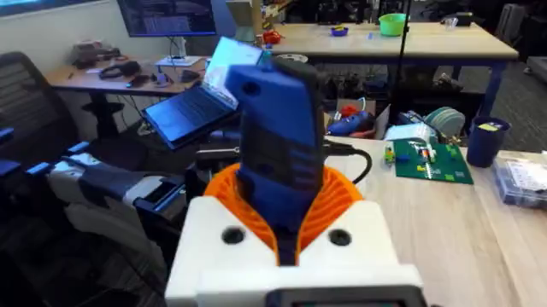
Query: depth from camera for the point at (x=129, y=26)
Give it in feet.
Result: Somewhere near 6.2 feet.
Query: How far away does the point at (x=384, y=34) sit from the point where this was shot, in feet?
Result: Roughly 7.4 feet from the viewpoint.
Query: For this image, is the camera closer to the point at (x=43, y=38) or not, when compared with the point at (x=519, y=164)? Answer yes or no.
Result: No
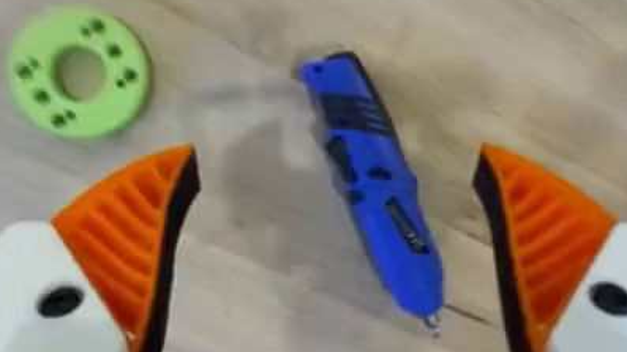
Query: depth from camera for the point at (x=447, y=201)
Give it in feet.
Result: Somewhere near 1.5 feet.
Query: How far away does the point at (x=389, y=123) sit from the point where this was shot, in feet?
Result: Roughly 1.4 feet from the viewpoint.
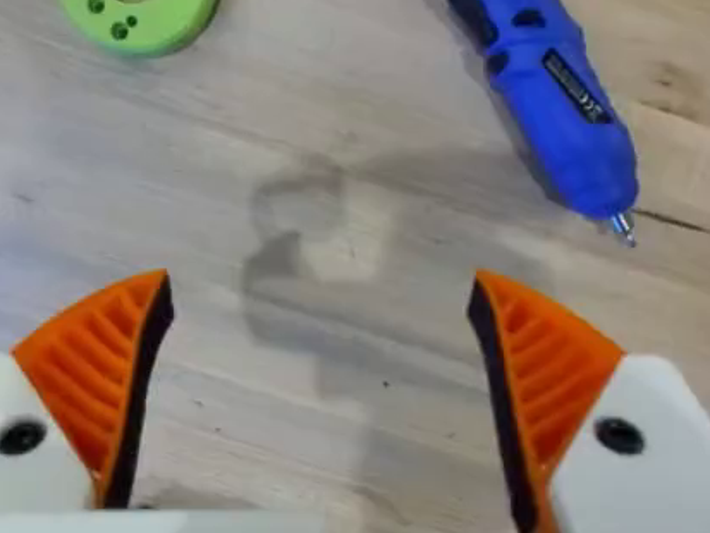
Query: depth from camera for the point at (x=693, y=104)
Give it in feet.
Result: Somewhere near 1.3 feet.
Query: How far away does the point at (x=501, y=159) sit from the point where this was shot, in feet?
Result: Roughly 1.3 feet from the viewpoint.
